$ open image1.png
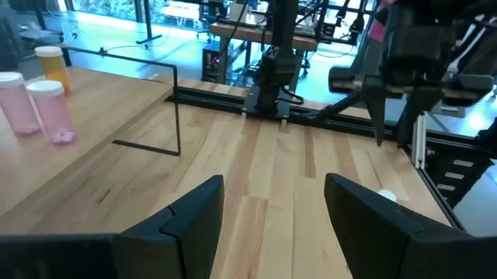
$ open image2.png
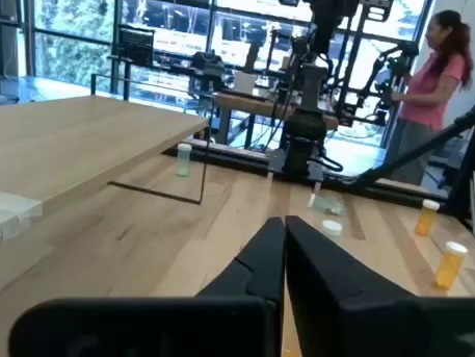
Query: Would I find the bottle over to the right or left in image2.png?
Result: right
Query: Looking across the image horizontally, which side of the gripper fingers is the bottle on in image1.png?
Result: left
